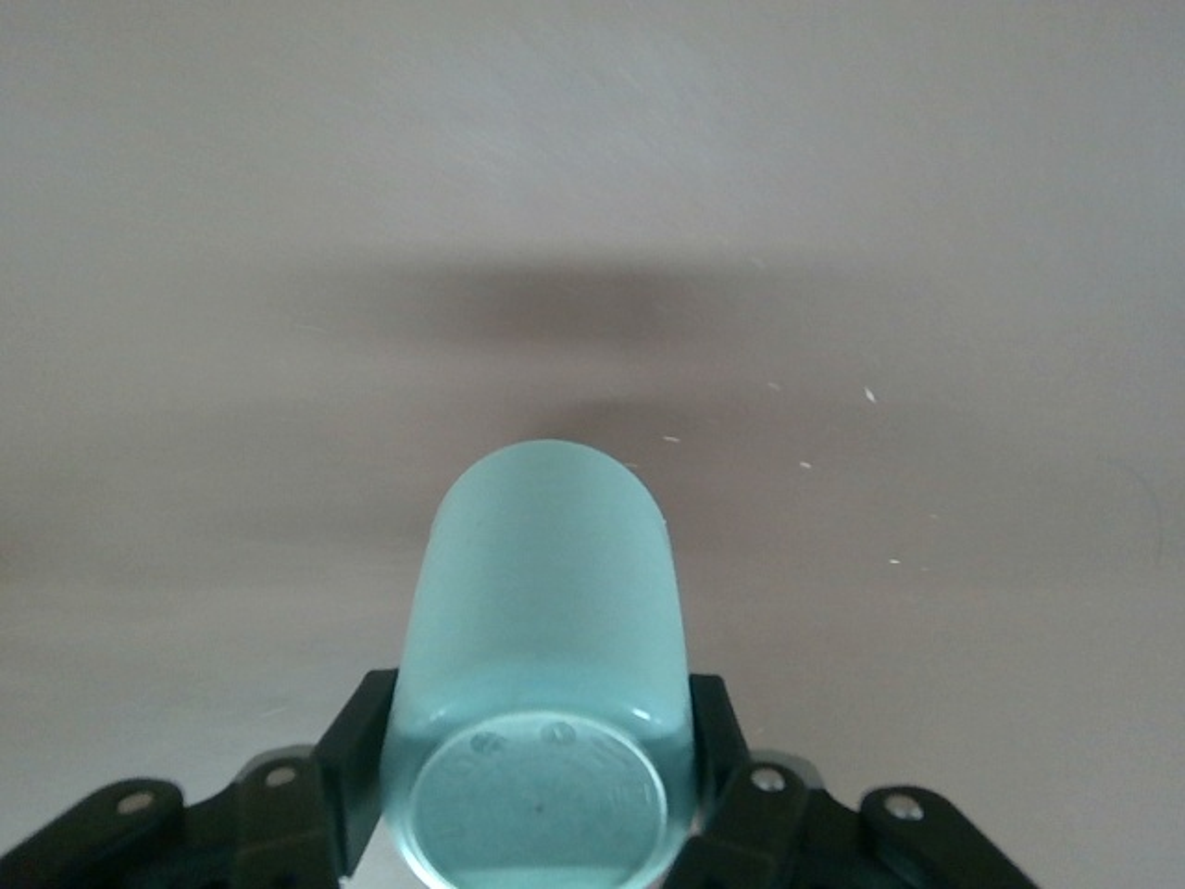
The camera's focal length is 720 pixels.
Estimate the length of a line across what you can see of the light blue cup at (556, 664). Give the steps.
True span ≈ 5.6 cm
Edge pixels: (402, 664), (686, 664)
Span in the image = 686 - 402 = 284 px
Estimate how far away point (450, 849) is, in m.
0.127
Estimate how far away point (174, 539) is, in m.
0.301
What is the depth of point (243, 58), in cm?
24.3
